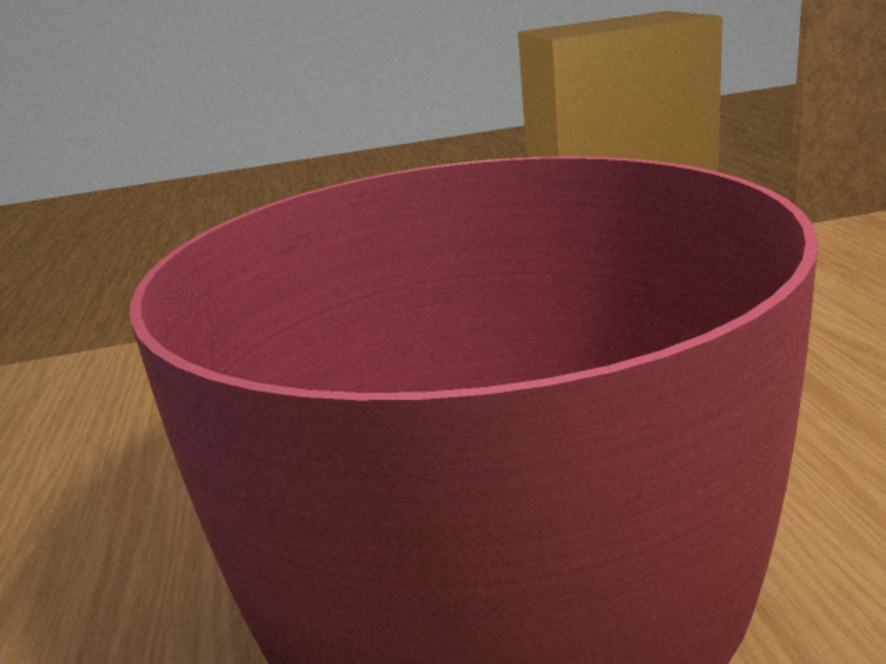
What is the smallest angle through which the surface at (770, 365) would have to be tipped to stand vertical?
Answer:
0°
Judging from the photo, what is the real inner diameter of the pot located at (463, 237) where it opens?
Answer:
25 centimeters
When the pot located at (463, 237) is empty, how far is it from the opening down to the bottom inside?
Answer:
15 centimeters
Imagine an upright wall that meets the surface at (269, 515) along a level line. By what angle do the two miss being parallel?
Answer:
2°
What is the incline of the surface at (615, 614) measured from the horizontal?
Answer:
86°
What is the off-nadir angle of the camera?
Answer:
65°
